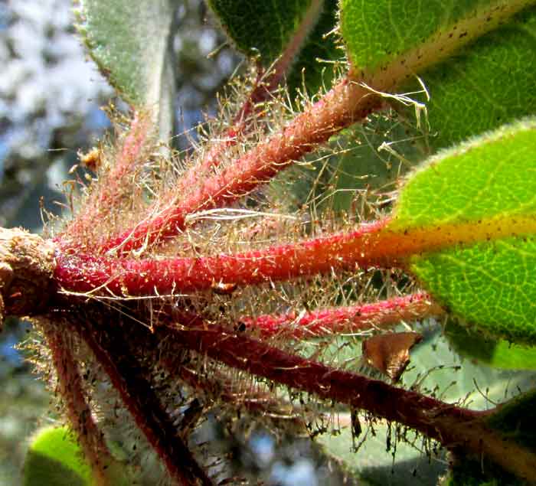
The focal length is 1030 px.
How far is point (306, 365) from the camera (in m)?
0.066
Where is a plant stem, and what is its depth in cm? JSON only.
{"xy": [255, 164], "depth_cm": 7.1}
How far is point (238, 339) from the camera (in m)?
0.067
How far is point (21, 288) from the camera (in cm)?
6.3
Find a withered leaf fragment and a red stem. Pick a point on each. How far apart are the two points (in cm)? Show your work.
Withered leaf fragment: pixel (390, 352), depth: about 6.6 cm
Red stem: pixel (222, 265), depth: about 6.4 cm
Gap across the image: about 1.2 cm
Depth gap = 6.6 - 6.4 = 0.2 cm
Straight-line distance = sqrt(gap across the image^2 + depth gap^2) = sqrt(1.2^2 + 0.2^2) = 1.2 cm
